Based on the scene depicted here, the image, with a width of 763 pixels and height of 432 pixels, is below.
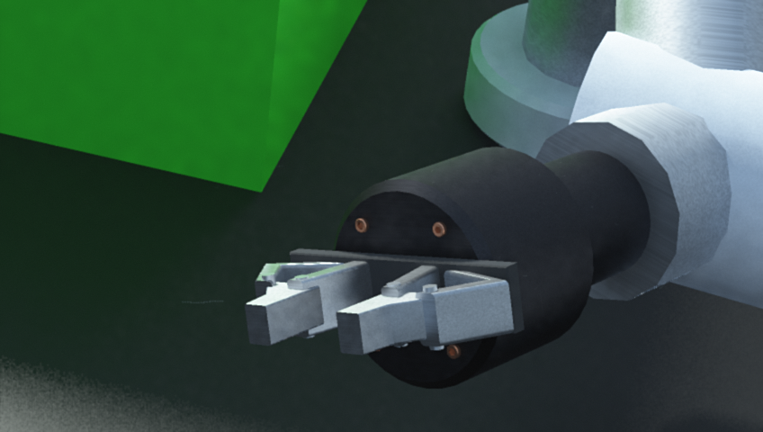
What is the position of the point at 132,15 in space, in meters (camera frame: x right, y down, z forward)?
(-0.111, -0.089, 1.038)

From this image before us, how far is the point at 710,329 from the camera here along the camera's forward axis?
1.019 metres

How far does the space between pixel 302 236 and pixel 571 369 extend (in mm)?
142

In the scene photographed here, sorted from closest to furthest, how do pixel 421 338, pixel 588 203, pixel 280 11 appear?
pixel 421 338, pixel 588 203, pixel 280 11

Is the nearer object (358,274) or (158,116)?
(358,274)

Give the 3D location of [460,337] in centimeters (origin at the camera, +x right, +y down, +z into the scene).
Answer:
(2.5, 3.8, 74.2)

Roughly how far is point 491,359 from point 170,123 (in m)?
0.324

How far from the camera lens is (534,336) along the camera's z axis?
79.6 cm

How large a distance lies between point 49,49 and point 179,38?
0.064m

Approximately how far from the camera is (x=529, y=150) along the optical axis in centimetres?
111.1

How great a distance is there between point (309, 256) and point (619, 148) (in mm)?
131

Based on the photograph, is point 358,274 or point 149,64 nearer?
point 358,274

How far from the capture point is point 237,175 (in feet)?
3.508

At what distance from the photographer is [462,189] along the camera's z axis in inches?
30.69

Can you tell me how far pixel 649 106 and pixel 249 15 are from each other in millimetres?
216

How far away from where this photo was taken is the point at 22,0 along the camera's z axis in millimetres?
1048

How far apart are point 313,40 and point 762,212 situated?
307 mm

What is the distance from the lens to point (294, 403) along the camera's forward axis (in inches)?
37.18

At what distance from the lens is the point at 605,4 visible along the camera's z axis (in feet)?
3.567

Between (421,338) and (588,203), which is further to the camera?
(588,203)

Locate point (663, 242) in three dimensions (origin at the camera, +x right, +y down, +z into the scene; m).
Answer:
(0.104, 0.010, 0.858)

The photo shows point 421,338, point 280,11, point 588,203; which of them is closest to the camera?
point 421,338

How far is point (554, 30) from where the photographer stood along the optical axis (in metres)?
1.105
